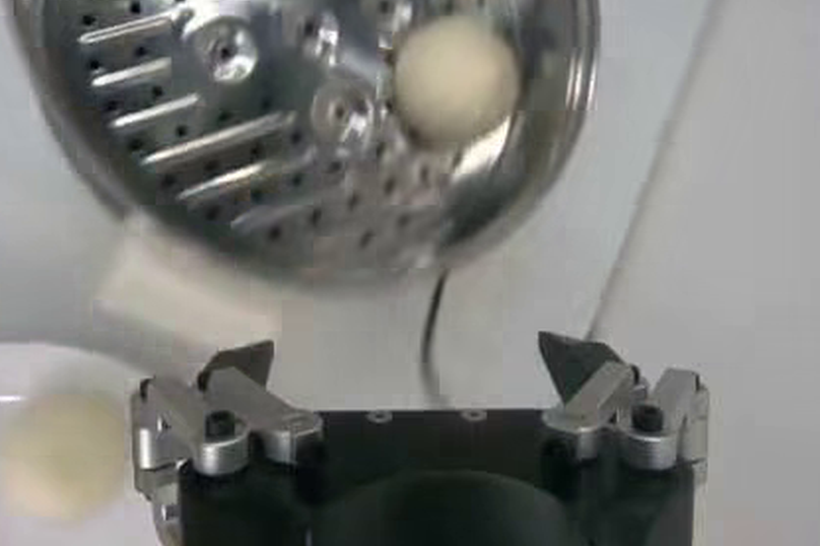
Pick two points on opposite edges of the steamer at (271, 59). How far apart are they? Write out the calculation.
Actual size ≈ 27.9 cm
Opposite edges: (28, 59), (596, 59)
Size in pixels = 596 - 28 = 568 px
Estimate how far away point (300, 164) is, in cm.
36.9
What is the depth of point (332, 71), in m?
0.376
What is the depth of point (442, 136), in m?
0.373
